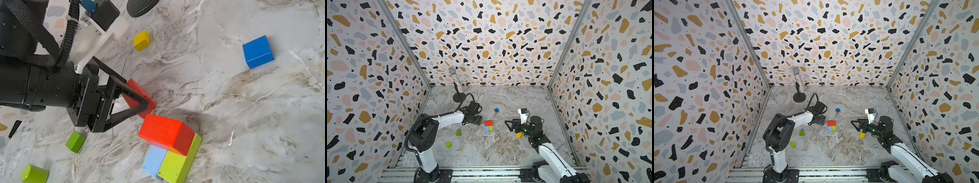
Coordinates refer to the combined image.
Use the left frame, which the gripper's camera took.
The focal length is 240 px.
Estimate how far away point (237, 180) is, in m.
0.24
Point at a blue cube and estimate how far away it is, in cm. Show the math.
Location: (258, 52)
Edge pixels: (252, 40), (262, 64)
Size in pixels = √((262 − 252)² + (64 − 40)²) = 26 px
True size ≈ 3.2 cm
Depth = focal length × true size ÷ size in pixels = 240 × 3.2 ÷ 26 = 29.5 cm
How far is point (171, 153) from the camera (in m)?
0.29
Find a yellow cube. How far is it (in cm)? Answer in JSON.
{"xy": [141, 40], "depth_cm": 47.4}
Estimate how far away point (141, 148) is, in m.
0.34
